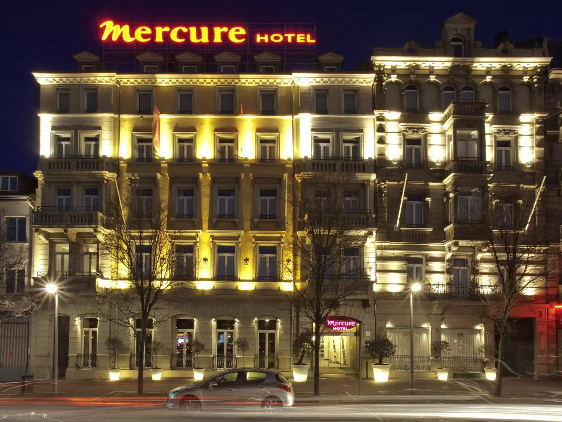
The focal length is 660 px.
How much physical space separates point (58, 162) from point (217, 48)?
41.4ft

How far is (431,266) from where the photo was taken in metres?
40.8

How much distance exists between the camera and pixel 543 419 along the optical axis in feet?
68.2

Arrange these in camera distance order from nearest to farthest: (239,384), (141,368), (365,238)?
(239,384), (141,368), (365,238)

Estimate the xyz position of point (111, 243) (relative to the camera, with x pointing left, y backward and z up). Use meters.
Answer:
(8.84, -34.09, -1.70)

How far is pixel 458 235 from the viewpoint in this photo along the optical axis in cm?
3959

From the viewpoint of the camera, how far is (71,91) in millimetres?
41078

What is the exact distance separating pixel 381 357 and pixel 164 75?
21700 millimetres

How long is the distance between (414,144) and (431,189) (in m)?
3.09

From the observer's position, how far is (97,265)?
39040 millimetres

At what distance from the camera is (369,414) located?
22237 millimetres

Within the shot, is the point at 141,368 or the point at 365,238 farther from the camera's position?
the point at 365,238

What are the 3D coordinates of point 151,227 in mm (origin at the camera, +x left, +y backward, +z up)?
(6597, -33337, -838)

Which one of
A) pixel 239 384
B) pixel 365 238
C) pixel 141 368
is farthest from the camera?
pixel 365 238

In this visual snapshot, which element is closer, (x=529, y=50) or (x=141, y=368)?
(x=141, y=368)

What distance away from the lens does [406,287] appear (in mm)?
40524

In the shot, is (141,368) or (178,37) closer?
(141,368)

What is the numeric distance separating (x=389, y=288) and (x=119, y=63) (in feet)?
75.0

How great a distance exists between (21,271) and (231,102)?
54.9ft

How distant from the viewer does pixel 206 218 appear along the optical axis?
40.6 metres

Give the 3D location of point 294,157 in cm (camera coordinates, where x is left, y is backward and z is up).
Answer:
(-82, -4089, 331)

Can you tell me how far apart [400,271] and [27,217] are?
23282 millimetres

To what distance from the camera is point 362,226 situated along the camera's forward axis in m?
39.2
